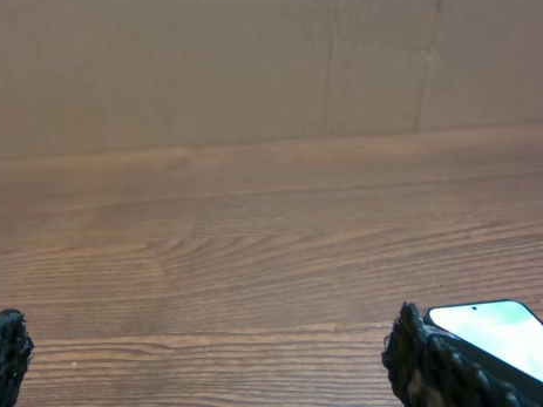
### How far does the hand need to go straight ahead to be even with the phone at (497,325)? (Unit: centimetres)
about 13.2 centimetres

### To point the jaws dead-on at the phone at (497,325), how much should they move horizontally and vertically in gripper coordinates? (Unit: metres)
right 0.203 metres; down 0.130 metres

